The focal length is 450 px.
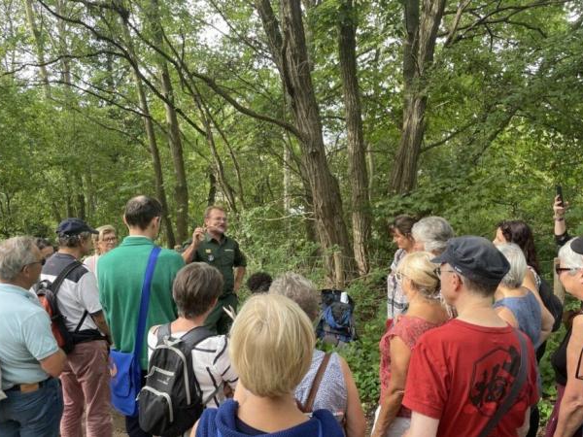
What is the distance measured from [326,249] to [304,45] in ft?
10.0

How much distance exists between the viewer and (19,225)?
13763 mm

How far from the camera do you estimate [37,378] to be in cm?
259

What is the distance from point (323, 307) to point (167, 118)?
29.9 ft

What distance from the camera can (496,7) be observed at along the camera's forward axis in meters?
8.91

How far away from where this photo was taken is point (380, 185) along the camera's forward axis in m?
8.39

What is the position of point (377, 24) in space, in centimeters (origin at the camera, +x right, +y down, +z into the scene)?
(169, -379, 880)

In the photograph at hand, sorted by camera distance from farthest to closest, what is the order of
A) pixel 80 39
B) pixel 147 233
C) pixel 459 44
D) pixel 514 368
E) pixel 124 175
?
pixel 124 175 → pixel 80 39 → pixel 459 44 → pixel 147 233 → pixel 514 368

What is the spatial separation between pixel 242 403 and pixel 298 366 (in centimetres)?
28

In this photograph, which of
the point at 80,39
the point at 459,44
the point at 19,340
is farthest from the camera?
the point at 80,39

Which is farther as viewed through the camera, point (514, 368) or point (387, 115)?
point (387, 115)

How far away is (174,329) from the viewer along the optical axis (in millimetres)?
2266

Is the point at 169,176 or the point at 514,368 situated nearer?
the point at 514,368

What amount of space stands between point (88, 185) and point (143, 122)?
2871 millimetres

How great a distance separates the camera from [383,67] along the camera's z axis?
32.1ft

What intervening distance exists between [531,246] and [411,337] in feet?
6.52

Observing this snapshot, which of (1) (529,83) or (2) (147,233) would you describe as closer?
(2) (147,233)

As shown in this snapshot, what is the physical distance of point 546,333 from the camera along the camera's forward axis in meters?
2.99

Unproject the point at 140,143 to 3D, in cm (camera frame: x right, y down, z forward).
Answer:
(-545, -272, 1639)

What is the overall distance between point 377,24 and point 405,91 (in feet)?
5.85

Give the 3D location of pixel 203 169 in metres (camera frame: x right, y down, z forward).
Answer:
(-3.09, -1.73, 15.92)

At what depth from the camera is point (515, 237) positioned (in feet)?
11.6

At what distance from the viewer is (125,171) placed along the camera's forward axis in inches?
615
